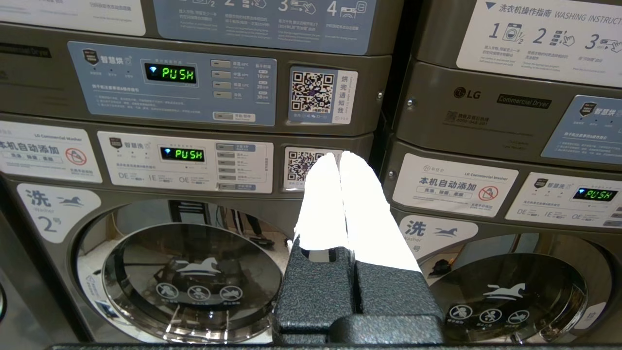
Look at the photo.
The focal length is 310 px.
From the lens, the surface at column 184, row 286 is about 74.5cm away.
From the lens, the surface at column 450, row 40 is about 43.2cm away.
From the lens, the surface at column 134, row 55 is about 43.7cm away.
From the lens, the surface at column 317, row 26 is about 42.9cm away.
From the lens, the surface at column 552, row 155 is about 51.3cm away.
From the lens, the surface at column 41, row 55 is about 43.7cm away.
